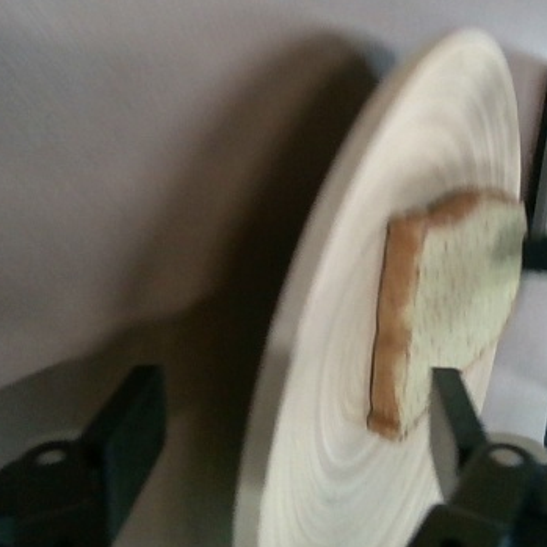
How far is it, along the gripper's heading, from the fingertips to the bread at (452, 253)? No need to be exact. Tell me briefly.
Estimated 122 mm.
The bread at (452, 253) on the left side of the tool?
no
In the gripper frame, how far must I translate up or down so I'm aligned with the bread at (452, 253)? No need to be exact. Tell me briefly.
Around 20 mm up, I think.
